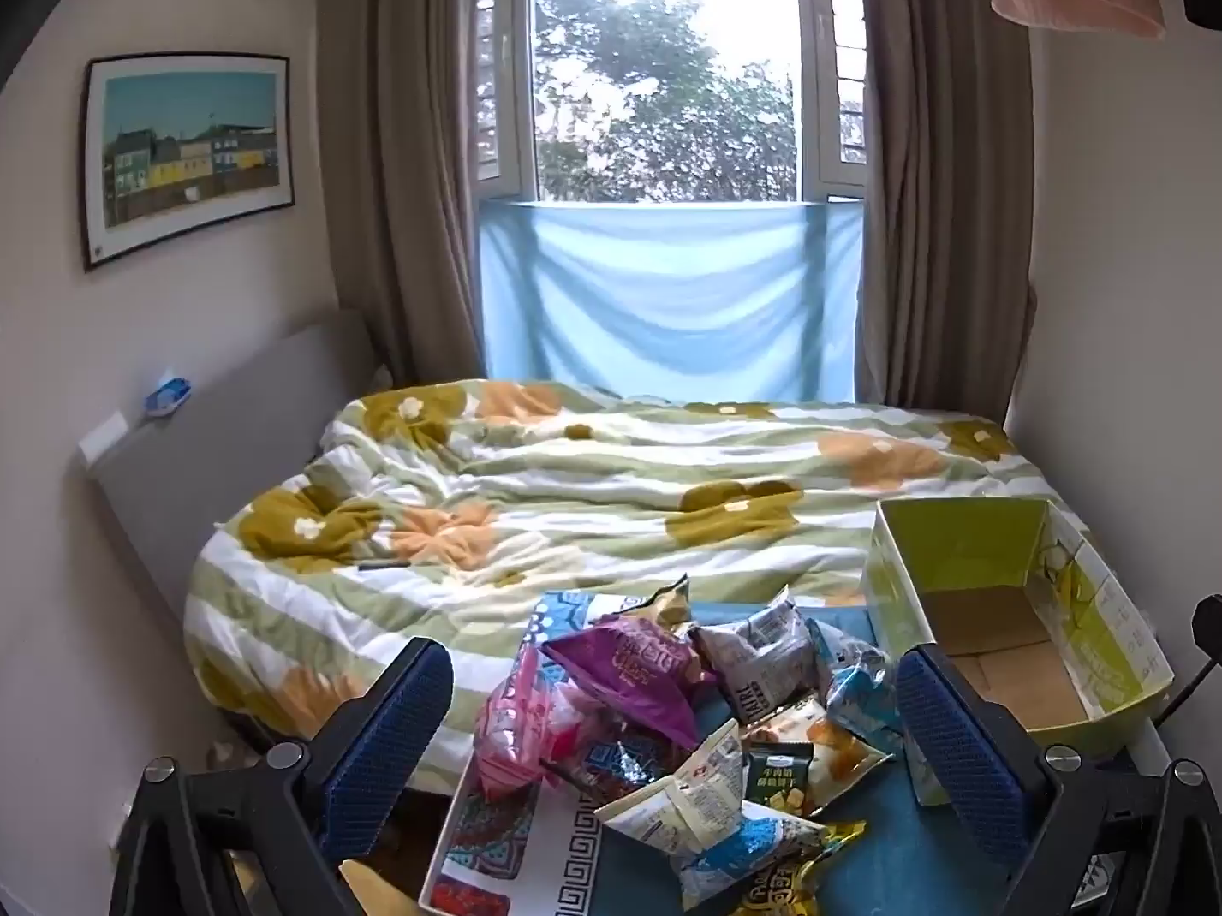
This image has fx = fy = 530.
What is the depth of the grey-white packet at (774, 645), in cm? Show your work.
True span ≈ 9.7 cm
Edge pixels: (717, 679), (807, 627)
Apparent span = √((807 − 717)² + (679 − 627)²) = 104 px
Distance = focal length × true span / apparent span = 530 × 9.7 / 104 = 49.4 cm
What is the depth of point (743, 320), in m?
1.567
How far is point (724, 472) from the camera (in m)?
1.153
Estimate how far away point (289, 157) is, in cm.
100.2
